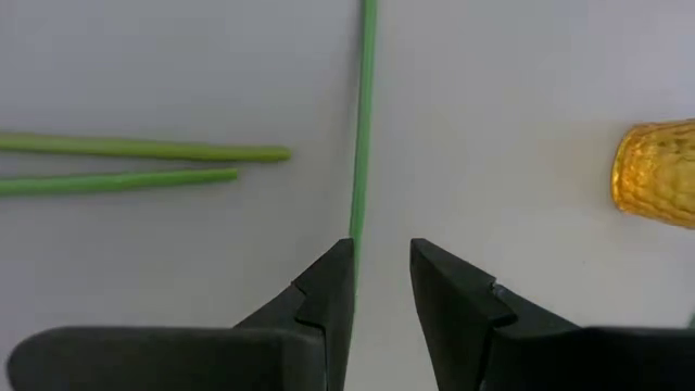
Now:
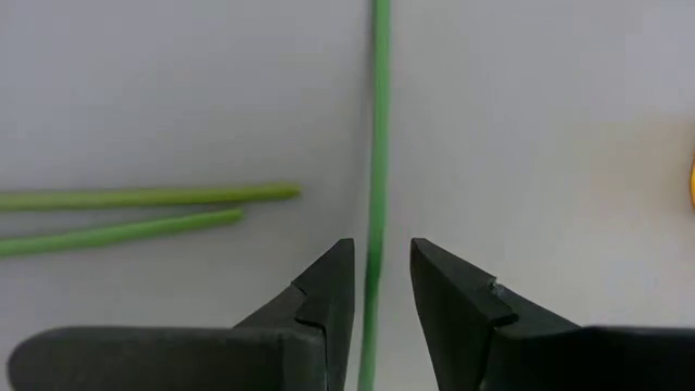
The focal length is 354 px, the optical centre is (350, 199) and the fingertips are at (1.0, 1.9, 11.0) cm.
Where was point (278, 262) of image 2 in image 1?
[267, 222]
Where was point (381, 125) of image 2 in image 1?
[365, 107]
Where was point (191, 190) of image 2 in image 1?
[191, 147]
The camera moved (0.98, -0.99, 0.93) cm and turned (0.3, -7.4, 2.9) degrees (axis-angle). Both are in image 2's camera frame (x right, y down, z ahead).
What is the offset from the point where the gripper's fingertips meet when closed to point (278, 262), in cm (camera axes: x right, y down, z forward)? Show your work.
Match in image 1: (267, 222)
Lens distortion: small
Without the rotation = (267, 222) rotated by (-0.3, 7.4, -2.9) degrees = (315, 226)
Parallax in x = 315 - 278 = 37 px
Pixels from centre = 315 - 350 = -35 px
Depth = (focal length × move right - pixels from centre × move ahead) / parallax = (354 × 0.98 - (-35) × 0.93) / 37 = (346.92 - (-32.55)) / 37 = 379.47 / 37 = 10.3 cm
Right of the camera = (x - centre x) × depth / focal length = (278 - 350) × 10.3 / 354 = -2.1 cm
Down from the camera = (y - centre y) × depth / focal length = (262 - 199) × 10.3 / 354 = 1.8 cm
Offset = (right, down, depth) - fingertips = (-2.1, 1.8, 10.3) - (1.0, 1.9, 11.0) = (-3.1, -0.1, -0.7) cm
Between the fingers? maybe
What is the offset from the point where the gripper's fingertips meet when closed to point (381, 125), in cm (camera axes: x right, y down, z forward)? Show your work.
Match in image 1: (365, 107)
Lens distortion: small
Without the rotation = (365, 107) rotated by (-0.3, 7.4, -2.9) degrees = (407, 106)
Parallax in x = 407 - 381 = 26 px
Pixels from centre = 407 - 350 = 57 px
Depth = (focal length × move right - pixels from centre × move ahead) / parallax = (354 × 0.98 - 57 × 0.93) / 26 = (346.92 - 53.01) / 26 = 293.91 / 26 = 11.3 cm
Right of the camera = (x - centre x) × depth / focal length = (381 - 350) × 11.3 / 354 = 1.0 cm
Down from the camera = (y - centre y) × depth / focal length = (125 - 199) × 11.3 / 354 = -2.4 cm
Offset = (right, down, depth) - fingertips = (1.0, -2.4, 11.3) - (1.0, 1.9, 11.0) = (0.0, -4.3, 0.3) cm
Between the fingers? no
